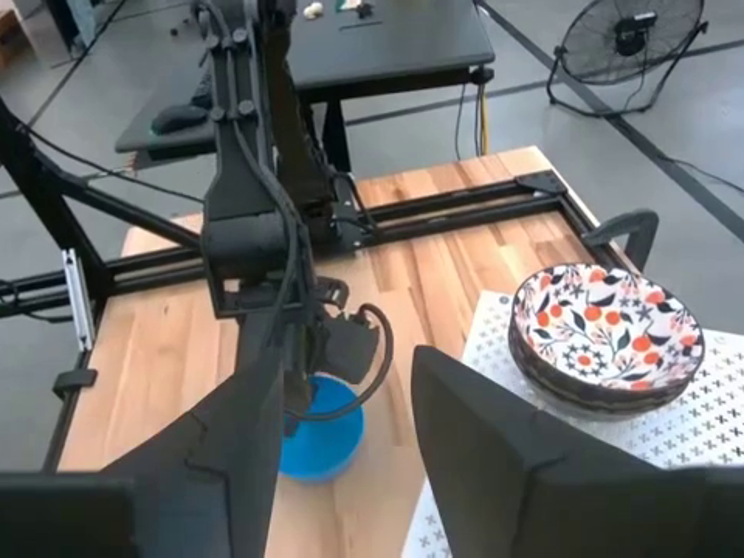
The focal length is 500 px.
The camera's distance to the blue bowl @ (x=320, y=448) comes out to 52.9 cm.
